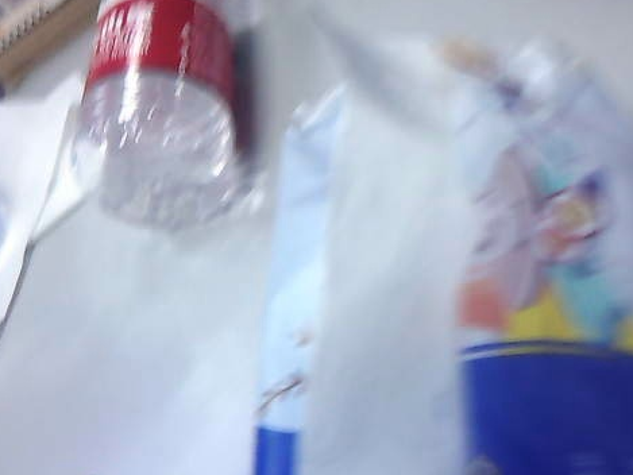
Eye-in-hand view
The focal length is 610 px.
<question>Point [280, 290] and point [377, 15]: distance in cm? Reply in plain English.</question>
<answer>Roughly 18.9 centimeters in a straight line.</answer>
<question>Point [209, 343] and point [614, 344]: distance in cm? Reply in plain English.</question>
<answer>Roughly 16.0 centimeters in a straight line.</answer>
<question>Point [276, 371] and point [532, 371]: distance in cm? Reply in plain English.</question>
<answer>Roughly 6.3 centimeters in a straight line.</answer>
<question>Quick one: depth of point [51, 46] in cm? Reply in plain English.</question>
<answer>I'd say 40.9 centimeters.</answer>
<question>Assess if point [209, 343] is at a larger distance from the camera than point [276, 371]. True or false?</question>
<answer>true</answer>
